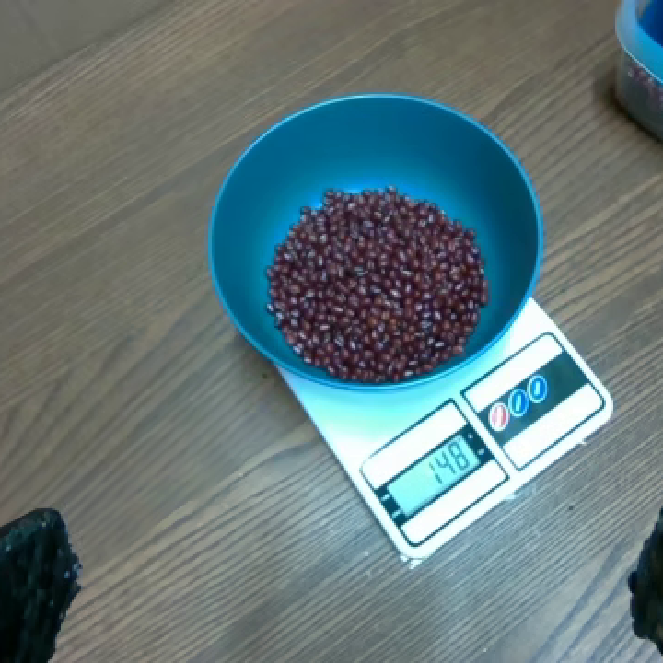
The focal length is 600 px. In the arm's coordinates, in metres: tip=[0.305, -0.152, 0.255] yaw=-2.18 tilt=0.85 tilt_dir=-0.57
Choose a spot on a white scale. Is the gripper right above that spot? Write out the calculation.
White scale: at (442, 444)
Spot straight below the gripper: (384, 571)
Gap right in the picture: about 0.034 m
Gap up in the picture: about 0.068 m
Picture right, in the arm's axes = (cos(yaw), sin(yaw)) = (cos(-2.18), sin(-2.18)) = (-0.572, -0.820)
Picture up, in the arm's axes = (-sin(yaw), cos(yaw)) = (0.820, -0.572)
Move = gap right * picture right + gap up * picture up = 0.034 * (-0.572, -0.820) + 0.068 * (0.820, -0.572) = (0.036, -0.067) m
Target = tip + move = (0.305, -0.152) + (0.036, -0.067) = (0.341, -0.219) m
Distance to move = sqrt(0.036^2 + (-0.067)^2) = 0.076 m
Lined up (within 0.02 m)? 0.076 >= 0.02, so no
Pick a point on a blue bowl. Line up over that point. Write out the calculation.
Blue bowl: at (369, 140)
Spot straight below the gripper: (384, 571)
Gap right in the picture: about -0.005 m
Gap up in the picture: about 0.233 m
Picture right, in the arm's axes = (cos(yaw), sin(yaw)) = (cos(-2.18), sin(-2.18)) = (-0.572, -0.820)
Picture up, in the arm's axes = (-sin(yaw), cos(yaw)) = (0.820, -0.572)
Move = gap right * picture right + gap up * picture up = -0.005 * (-0.572, -0.820) + 0.233 * (0.820, -0.572) = (0.194, -0.129) m
Target = tip + move = (0.305, -0.152) + (0.194, -0.129) = (0.499, -0.281) m
Distance to move = sqrt(0.194^2 + (-0.129)^2) = 0.233 m
Lined up before the move (within 0.02 m)? 0.233 >= 0.02, so no
